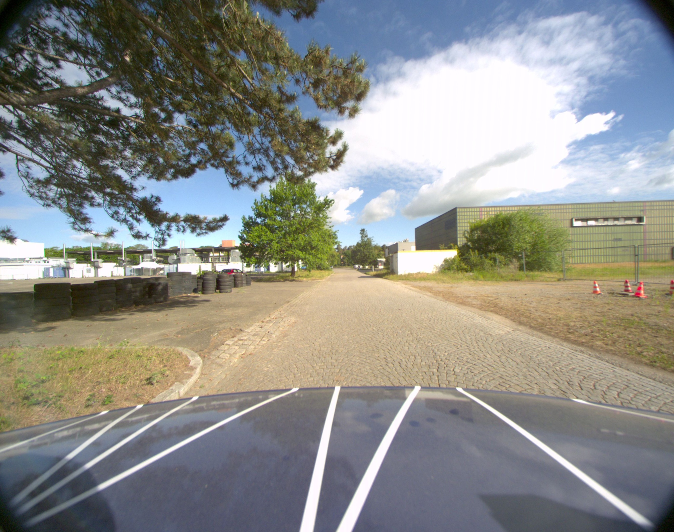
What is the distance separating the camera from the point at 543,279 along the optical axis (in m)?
15.6

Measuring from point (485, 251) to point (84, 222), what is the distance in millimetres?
29387

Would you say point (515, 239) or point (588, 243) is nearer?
point (515, 239)

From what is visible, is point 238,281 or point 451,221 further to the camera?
point 451,221

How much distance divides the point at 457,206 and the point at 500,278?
965 inches

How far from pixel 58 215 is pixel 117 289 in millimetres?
5656

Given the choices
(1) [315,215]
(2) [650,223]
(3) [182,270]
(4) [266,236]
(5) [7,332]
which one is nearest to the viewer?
(5) [7,332]

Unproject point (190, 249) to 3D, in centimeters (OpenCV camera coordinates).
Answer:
(-3733, -492, 5979)

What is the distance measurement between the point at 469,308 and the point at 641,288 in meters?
8.69

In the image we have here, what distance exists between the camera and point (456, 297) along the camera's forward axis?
1011 cm

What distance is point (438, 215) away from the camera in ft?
151

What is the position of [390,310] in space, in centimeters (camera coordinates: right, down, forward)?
(177, 140, 799)

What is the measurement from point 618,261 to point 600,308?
134ft

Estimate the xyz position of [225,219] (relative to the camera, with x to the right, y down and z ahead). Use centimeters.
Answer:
(-384, -168, 808)

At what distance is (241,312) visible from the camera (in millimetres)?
8447

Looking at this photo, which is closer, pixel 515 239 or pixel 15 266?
pixel 515 239

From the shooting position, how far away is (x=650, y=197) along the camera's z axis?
37.4 m

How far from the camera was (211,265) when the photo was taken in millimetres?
61457

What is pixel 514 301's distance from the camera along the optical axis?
873 cm

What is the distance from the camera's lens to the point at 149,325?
688 cm

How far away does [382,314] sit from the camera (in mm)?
7456

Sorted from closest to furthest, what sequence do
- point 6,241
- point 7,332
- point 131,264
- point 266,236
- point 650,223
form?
1. point 6,241
2. point 7,332
3. point 266,236
4. point 650,223
5. point 131,264

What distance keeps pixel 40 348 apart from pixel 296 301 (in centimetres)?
740
